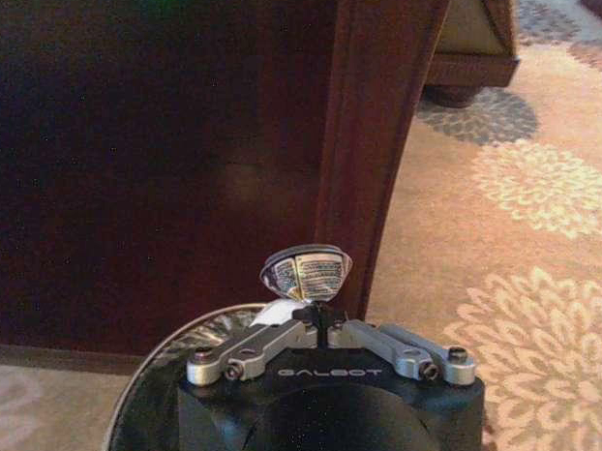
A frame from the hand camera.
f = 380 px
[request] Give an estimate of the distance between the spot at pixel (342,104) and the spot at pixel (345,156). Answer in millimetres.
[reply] The distance is about 48 millimetres.
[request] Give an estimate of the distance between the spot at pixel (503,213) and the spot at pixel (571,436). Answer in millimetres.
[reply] The distance is about 466 millimetres.
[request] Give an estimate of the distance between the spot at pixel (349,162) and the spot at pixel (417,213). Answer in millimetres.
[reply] The distance is about 570 millimetres.
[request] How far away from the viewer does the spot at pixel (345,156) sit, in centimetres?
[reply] Roughly 32.3 centimetres from the viewpoint.
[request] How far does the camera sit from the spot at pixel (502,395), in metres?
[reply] 0.583 metres or so.
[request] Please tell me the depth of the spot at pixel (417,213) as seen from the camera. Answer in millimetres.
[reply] About 852 millimetres from the camera.
